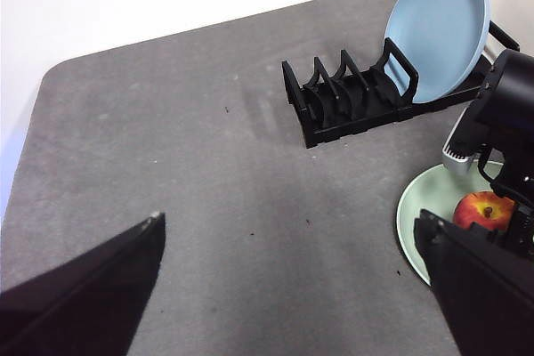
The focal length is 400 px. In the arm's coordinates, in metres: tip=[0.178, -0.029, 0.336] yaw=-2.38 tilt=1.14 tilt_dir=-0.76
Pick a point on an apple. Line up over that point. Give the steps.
Apple: at (487, 209)
Spot straight below the gripper: below the image
Offset right in the image ≈ 0.186 m
Offset up in the image ≈ 0.191 m
Image right, in the arm's axes = (cos(yaw), sin(yaw)) = (cos(-2.38), sin(-2.38)) = (-0.724, -0.690)
Image up, in the arm's axes = (-sin(yaw), cos(yaw)) = (0.690, -0.724)
Move = offset right * image right + offset up * image up = 0.186 * (-0.724, -0.690) + 0.191 * (0.690, -0.724) = (-0.003, -0.267) m
Goal = tip + move = (0.178, -0.029) + (-0.003, -0.267) = (0.175, -0.296) m
Distance to move = sqrt((-0.003)^2 + (-0.267)^2) = 0.267 m
Lined up before the move (within 0.02 m)? 0.267 >= 0.02, so no
